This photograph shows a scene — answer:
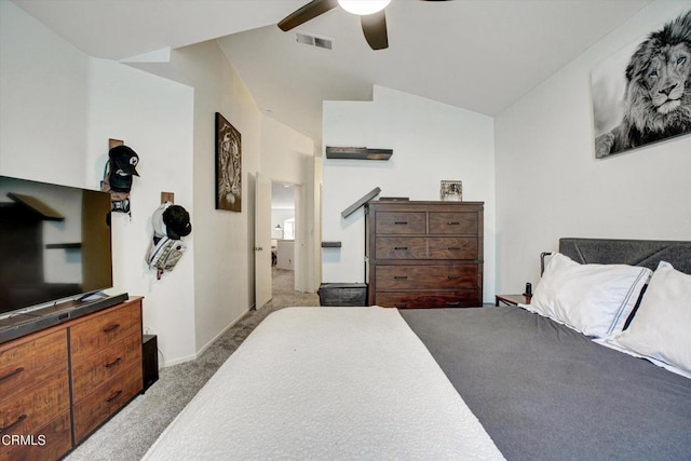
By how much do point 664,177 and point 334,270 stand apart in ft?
8.62

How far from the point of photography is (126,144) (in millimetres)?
2143

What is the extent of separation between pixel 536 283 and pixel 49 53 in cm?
416

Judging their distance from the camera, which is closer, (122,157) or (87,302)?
(87,302)

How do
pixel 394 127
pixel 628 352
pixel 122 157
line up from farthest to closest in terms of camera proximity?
pixel 394 127, pixel 122 157, pixel 628 352

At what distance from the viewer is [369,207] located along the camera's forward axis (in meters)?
2.54

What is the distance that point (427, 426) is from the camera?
646mm

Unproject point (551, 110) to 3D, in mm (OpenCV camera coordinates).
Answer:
(1756, -1023, 2256)

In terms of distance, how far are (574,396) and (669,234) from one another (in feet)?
4.48

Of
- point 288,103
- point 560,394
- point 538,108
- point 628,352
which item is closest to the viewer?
point 560,394

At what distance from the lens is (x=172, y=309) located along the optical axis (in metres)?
2.35

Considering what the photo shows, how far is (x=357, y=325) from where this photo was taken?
1381 millimetres

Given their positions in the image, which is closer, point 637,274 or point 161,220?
point 637,274

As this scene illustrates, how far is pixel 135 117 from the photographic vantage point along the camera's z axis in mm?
2172

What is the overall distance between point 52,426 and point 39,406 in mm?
156

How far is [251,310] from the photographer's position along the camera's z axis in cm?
407

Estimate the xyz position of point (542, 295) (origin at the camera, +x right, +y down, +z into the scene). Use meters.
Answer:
(1.21, 0.40, 1.62)

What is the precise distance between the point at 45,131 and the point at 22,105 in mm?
168

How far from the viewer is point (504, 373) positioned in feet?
3.04

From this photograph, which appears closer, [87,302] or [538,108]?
[87,302]

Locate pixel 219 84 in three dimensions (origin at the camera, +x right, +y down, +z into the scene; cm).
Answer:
(-139, -161, 293)

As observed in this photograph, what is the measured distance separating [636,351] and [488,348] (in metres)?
0.59

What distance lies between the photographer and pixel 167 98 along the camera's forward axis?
2307 mm
